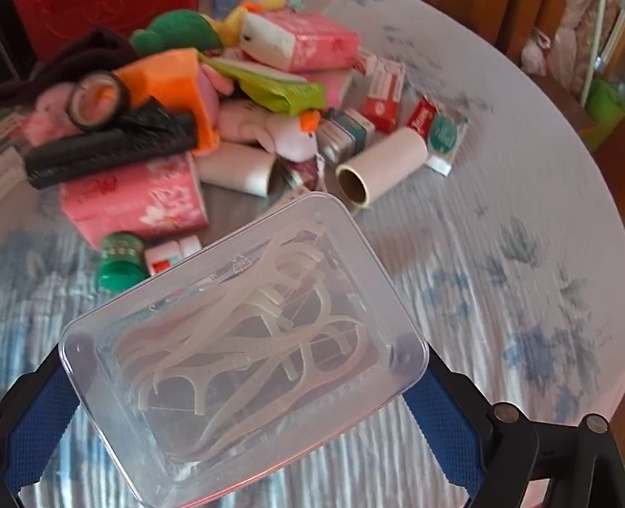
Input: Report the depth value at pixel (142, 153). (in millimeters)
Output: 254 millimeters
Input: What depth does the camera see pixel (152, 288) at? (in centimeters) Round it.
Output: 10 centimeters
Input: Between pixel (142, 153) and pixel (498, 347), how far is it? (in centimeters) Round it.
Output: 36 centimeters
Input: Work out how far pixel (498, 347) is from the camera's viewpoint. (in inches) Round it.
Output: 12 inches
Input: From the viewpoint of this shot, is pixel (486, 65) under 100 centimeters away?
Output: yes
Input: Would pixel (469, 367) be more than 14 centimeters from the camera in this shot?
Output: yes
